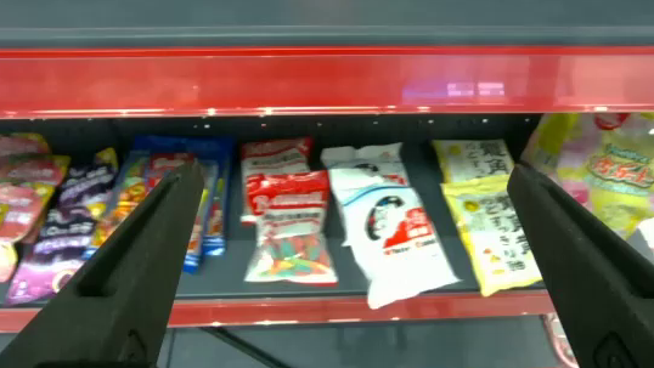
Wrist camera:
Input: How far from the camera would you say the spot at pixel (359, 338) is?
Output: It's about 853 millimetres away.
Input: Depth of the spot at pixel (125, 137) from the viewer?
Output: Depth: 667 millimetres.
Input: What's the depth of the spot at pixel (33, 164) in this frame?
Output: 659 millimetres.
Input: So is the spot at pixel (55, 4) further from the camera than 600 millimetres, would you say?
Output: no
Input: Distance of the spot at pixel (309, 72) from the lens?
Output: 229 millimetres, roughly.
